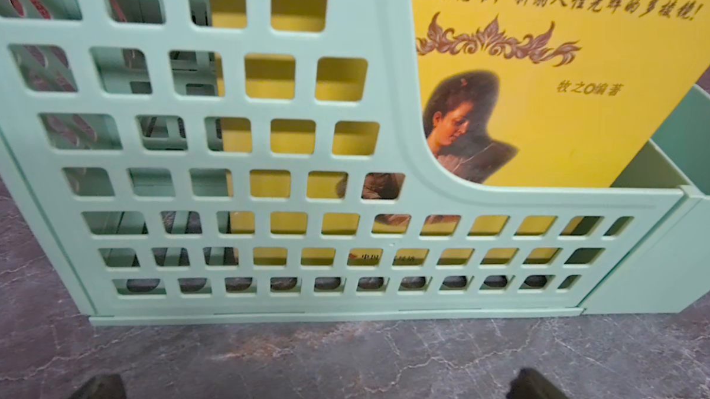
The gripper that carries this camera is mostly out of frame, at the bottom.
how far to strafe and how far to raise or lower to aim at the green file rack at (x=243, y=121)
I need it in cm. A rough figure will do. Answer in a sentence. Move 2 centimetres to the left and 4 centimetres up to align with the green file rack at (x=243, y=121).
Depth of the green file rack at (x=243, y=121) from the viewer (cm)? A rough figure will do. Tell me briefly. Close to 13 centimetres.
